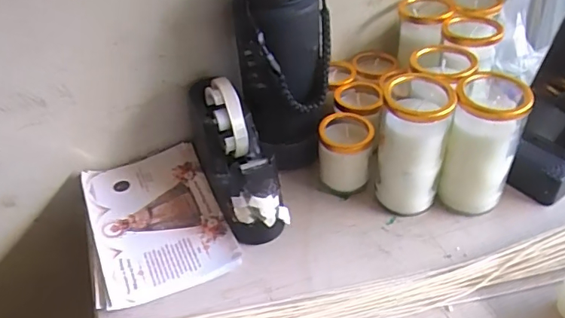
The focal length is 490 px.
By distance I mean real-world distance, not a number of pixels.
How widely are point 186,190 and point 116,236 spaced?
9.9 centimetres

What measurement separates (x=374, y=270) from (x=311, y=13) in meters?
0.277

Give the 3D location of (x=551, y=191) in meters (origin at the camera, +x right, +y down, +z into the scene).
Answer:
(0.299, 0.036, 0.546)

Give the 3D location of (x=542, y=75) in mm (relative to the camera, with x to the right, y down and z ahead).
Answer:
(326, -104, 616)

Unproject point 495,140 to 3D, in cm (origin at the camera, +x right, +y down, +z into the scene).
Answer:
(20.8, -1.8, 48.1)

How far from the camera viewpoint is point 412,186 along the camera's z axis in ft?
1.708

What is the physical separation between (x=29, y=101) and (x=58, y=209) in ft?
0.556

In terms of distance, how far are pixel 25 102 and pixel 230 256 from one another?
0.959 ft

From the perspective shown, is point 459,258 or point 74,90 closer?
point 459,258

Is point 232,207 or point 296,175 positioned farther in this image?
point 296,175

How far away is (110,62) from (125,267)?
23.5cm

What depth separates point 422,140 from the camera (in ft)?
1.599

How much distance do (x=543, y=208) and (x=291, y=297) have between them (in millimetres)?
304

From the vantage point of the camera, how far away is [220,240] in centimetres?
52.7

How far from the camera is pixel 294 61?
56.1 cm

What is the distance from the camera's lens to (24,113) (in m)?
0.563

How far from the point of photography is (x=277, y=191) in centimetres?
50.3

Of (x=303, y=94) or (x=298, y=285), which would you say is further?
(x=303, y=94)

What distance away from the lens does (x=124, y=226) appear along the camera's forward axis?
56.1cm

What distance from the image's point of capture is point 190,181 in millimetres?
614

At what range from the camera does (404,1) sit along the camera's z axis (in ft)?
2.173
